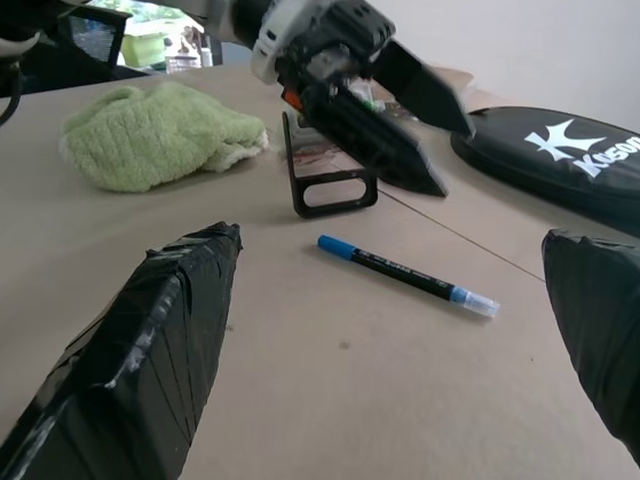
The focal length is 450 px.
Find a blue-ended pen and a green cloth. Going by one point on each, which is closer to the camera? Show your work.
Blue-ended pen: at (437, 288), depth ≈ 28.6 cm
Green cloth: at (137, 139), depth ≈ 38.6 cm
Compare the depths: 28.6 < 38.6
Answer: blue-ended pen
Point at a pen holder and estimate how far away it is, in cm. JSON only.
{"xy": [316, 162], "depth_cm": 38.1}
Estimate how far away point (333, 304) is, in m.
0.28
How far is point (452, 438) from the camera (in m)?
0.21
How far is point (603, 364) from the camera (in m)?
0.08
